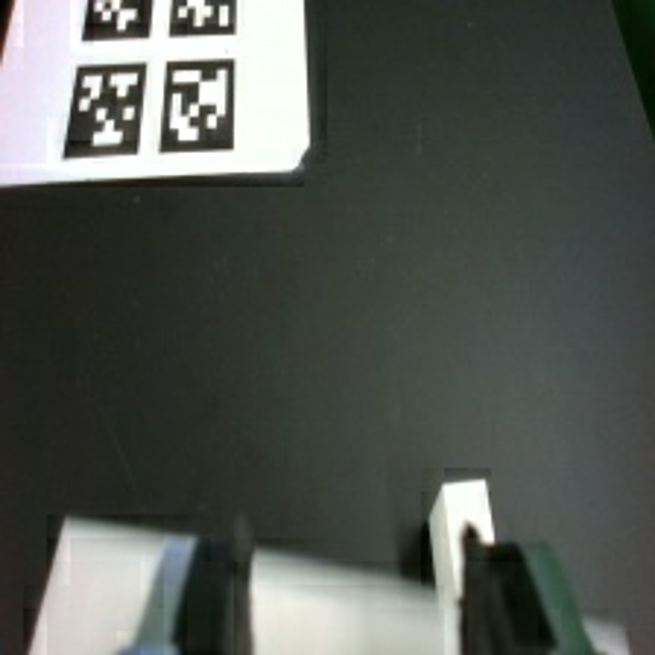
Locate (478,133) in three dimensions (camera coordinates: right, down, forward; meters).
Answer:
(0.100, -0.073, 0.318)

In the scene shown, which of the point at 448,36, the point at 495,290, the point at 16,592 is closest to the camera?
the point at 16,592

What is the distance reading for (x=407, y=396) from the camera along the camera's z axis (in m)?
0.26

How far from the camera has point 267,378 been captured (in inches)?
10.20

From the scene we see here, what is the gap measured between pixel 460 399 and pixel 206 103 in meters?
0.20

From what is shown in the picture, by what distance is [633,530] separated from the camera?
0.24 meters

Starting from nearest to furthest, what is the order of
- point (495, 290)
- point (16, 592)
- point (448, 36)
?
point (16, 592) → point (495, 290) → point (448, 36)

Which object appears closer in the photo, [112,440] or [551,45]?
[112,440]

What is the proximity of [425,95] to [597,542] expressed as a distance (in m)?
0.19

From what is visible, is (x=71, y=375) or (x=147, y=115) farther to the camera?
(x=147, y=115)

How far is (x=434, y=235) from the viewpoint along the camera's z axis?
0.29 metres

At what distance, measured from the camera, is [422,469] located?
247mm

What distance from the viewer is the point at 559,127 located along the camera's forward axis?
0.32m

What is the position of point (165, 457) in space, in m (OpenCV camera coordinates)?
(-0.088, 0.040, 0.244)

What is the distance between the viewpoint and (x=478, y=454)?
25.1 cm

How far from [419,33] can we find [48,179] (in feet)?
0.85

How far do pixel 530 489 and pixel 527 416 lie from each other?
0.079 feet

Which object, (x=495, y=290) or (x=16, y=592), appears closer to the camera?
(x=16, y=592)

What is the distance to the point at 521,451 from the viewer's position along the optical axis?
0.25 m

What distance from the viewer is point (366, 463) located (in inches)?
9.71

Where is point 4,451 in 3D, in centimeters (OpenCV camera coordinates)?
(-17.1, 3.8, 24.2)

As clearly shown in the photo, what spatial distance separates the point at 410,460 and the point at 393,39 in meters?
0.18

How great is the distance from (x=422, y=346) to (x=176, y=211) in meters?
0.16
